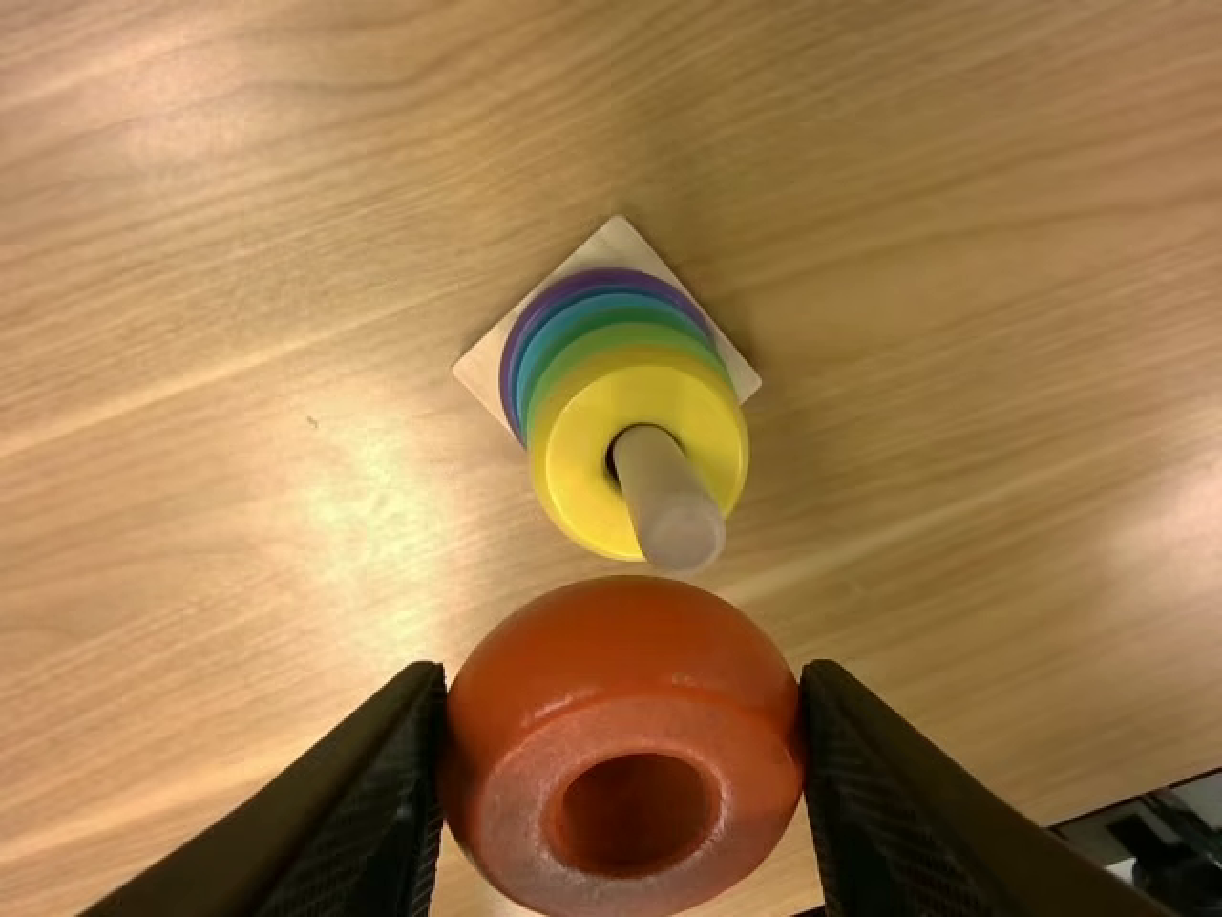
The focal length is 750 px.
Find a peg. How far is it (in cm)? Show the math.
Pixel: (667, 505)
Endpoints: (631, 513), (703, 481)
Apparent size = √((703 - 631)² + (513 - 481)²) = 79 px
Physical size ≈ 1.3 cm
Distance from the camera = focal length × physical size / apparent size = 750 × 1.3 / 79 = 12.3 cm
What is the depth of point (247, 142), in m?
0.262
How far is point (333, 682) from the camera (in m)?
0.320
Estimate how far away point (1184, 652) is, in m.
0.357
